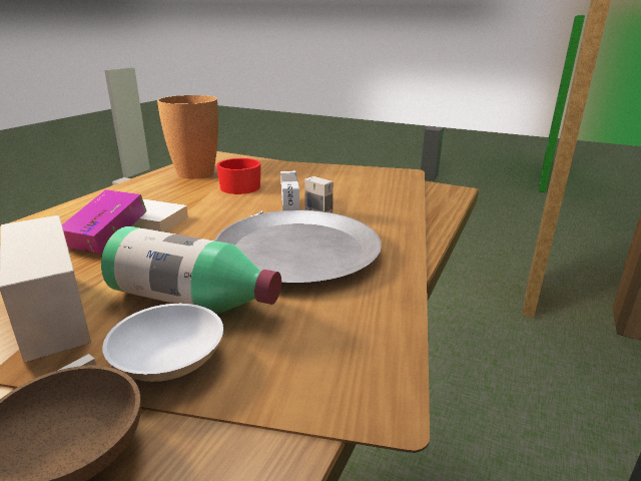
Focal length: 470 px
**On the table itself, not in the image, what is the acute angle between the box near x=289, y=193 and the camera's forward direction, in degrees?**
6

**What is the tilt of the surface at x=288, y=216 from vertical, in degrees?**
61

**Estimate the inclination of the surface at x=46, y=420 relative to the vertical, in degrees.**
61

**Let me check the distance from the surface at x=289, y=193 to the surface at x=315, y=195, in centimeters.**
3.6

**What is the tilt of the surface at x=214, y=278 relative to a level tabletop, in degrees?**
64

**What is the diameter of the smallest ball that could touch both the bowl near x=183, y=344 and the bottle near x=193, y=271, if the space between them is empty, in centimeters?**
0.6

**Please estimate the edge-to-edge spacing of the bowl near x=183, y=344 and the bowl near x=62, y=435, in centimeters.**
0.4

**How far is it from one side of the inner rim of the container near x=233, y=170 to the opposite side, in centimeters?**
6.2

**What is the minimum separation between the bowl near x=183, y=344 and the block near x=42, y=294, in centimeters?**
2.9

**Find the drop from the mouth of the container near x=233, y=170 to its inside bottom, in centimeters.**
3.7

